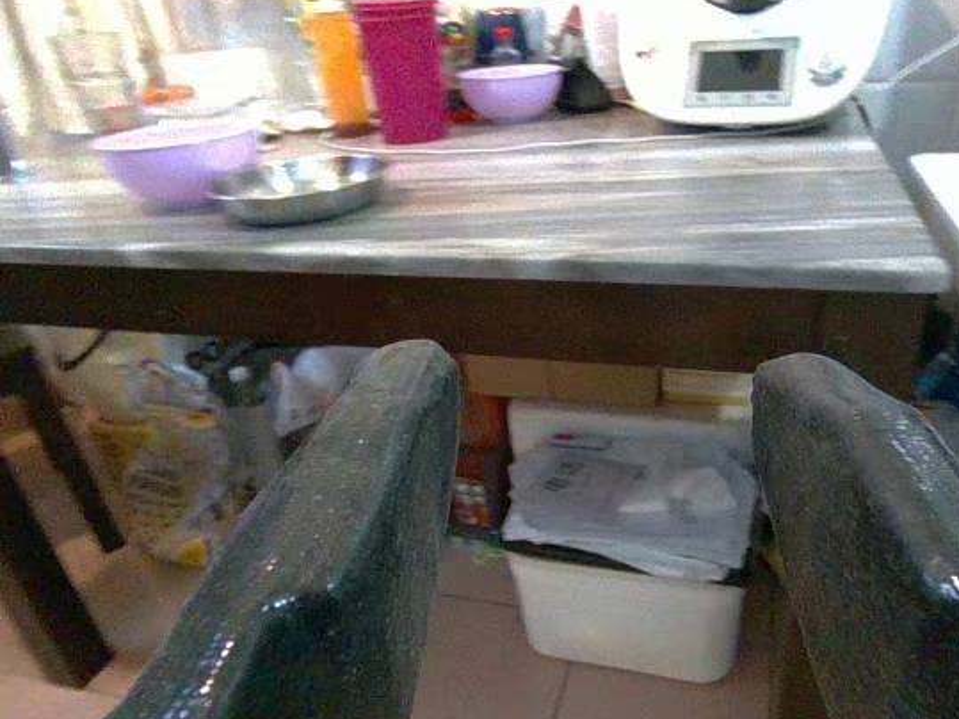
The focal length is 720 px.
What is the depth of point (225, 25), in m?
1.15
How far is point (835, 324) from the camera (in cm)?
44.7
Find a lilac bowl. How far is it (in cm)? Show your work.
Location: (520, 91)
Endpoints: (461, 93), (556, 93)
Apparent size = 556 - 461 = 95 px
True size ≈ 12.2 cm
Distance from the camera = focal length × true size / apparent size = 720 × 12.2 / 95 = 92.5 cm
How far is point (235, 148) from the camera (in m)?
0.65
